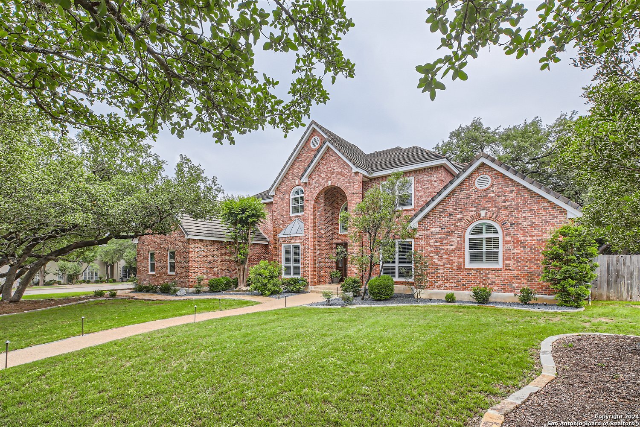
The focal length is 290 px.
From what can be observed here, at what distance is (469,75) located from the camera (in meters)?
2.87

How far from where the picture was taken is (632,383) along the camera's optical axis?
12.8 ft

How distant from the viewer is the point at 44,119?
5703 millimetres

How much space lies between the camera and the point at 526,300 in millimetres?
10414

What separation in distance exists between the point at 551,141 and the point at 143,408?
27670 millimetres

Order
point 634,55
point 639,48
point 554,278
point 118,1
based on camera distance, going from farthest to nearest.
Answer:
point 554,278 → point 634,55 → point 639,48 → point 118,1

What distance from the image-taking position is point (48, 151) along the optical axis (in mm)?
10734

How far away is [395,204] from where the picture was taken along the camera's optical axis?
12844 millimetres

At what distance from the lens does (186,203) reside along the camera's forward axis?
14.0 metres

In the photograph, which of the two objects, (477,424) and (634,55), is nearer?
(477,424)

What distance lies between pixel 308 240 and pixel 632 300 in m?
14.6

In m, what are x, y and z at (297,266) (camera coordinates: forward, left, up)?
(18.28, 1.43, -3.40)

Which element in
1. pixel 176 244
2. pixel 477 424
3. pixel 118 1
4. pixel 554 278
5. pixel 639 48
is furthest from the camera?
pixel 176 244

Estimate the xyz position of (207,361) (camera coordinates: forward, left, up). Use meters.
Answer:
(5.45, 2.14, -2.81)

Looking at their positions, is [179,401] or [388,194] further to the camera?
[388,194]

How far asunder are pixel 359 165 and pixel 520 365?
1281cm

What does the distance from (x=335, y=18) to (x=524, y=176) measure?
10.9 metres

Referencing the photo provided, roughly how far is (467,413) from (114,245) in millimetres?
38647

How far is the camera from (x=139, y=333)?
777cm

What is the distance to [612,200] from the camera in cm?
457

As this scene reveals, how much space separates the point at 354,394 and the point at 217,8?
4.91 metres

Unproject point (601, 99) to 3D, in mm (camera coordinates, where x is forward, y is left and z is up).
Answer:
(5348, -5276, 2137)

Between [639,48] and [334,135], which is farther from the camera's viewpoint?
[334,135]
